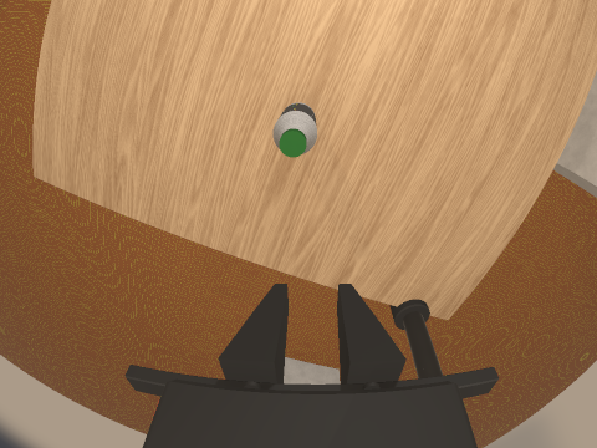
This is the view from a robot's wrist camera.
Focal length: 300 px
Give me the depth of pixel (138, 194). (Unit: mm) -> 547 mm
Next, the distance between pixel (200, 199) and the bottle at (292, 137). (Unit: mm) -> 298 mm
What's the depth of pixel (59, 56) in this frame in mm? -> 401 mm
